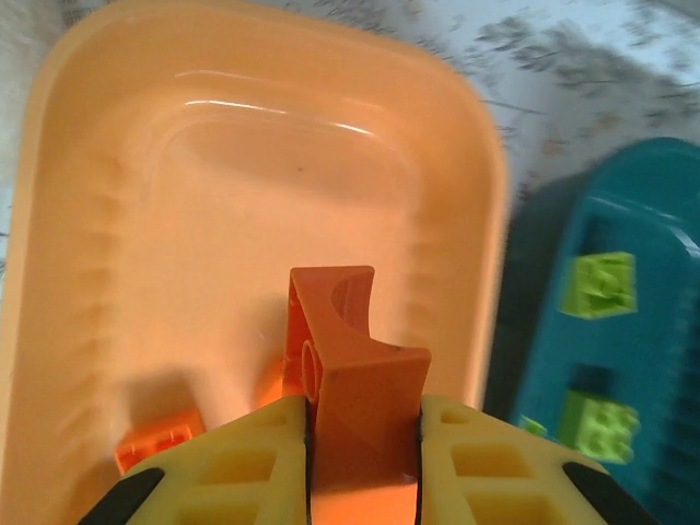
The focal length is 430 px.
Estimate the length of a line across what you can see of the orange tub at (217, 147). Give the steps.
Real size ≈ 16.5 cm
Edges: (9, 262), (499, 262)
Size in pixels = 499 - 9 = 490 px
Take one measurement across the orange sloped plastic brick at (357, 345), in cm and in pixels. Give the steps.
Real size ≈ 5.0 cm
Edges: (357, 267), (357, 487)
Size in pixels = 487 - 267 = 220 px
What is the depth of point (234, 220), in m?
0.201
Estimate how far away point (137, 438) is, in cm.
18.2
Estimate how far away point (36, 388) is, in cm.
14.2
